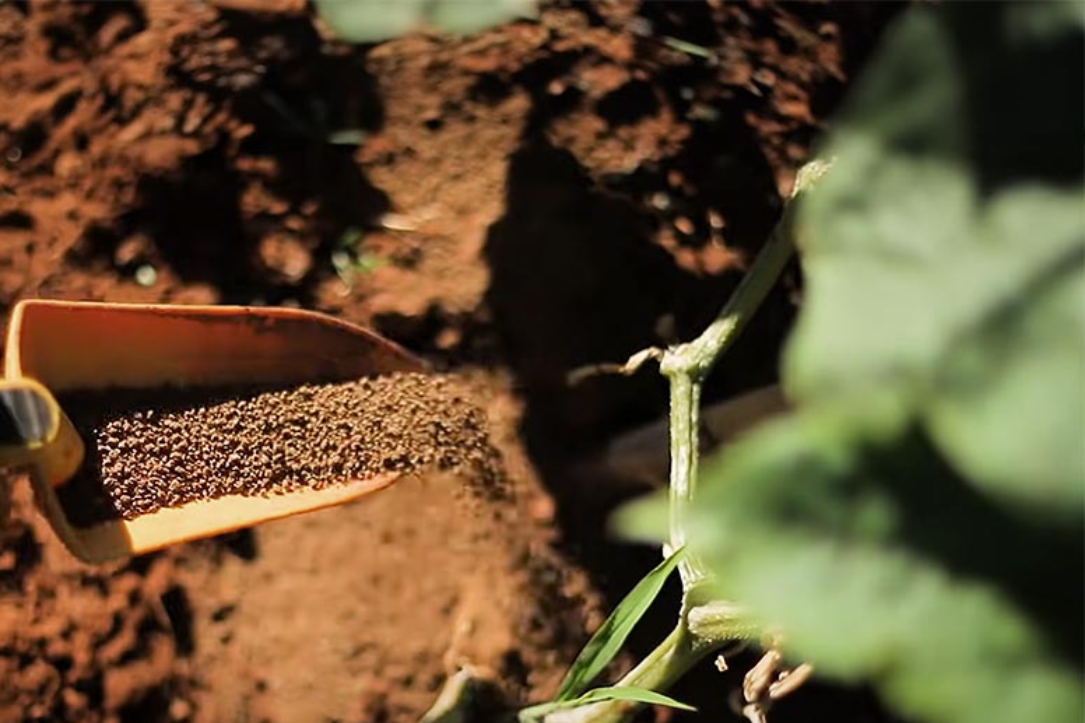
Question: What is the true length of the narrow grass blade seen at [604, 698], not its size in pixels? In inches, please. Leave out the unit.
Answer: 2.9

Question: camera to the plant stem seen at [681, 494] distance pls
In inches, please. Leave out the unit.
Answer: 32.6

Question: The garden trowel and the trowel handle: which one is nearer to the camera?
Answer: trowel handle

